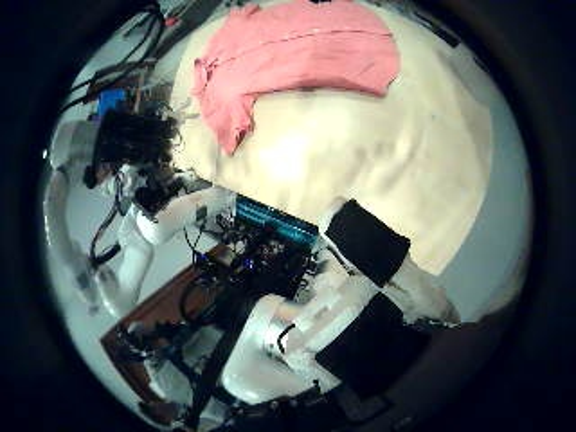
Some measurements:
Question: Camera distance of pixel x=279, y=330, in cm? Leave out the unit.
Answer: 16.4

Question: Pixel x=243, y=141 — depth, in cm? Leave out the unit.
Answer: 34.9

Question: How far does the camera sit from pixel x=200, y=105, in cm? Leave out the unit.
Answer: 35.4

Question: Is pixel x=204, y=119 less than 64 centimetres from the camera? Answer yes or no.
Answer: Yes

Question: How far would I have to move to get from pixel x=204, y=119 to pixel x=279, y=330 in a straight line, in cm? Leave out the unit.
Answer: 60.7

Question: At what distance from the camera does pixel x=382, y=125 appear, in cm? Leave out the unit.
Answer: 20.6

